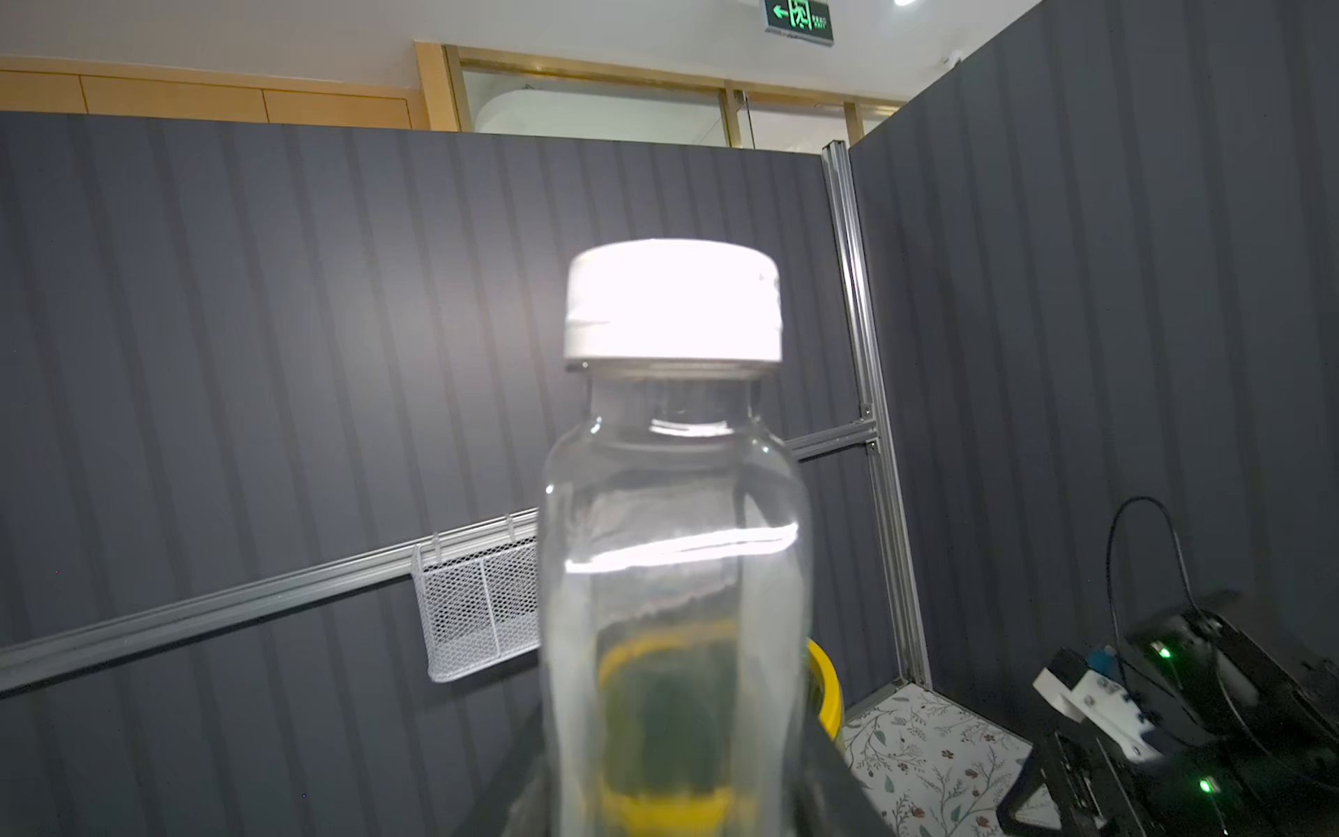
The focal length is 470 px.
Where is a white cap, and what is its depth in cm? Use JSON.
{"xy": [662, 298], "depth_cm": 6.9}
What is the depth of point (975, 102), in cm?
65.2
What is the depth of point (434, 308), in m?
0.587
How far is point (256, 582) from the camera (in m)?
0.507
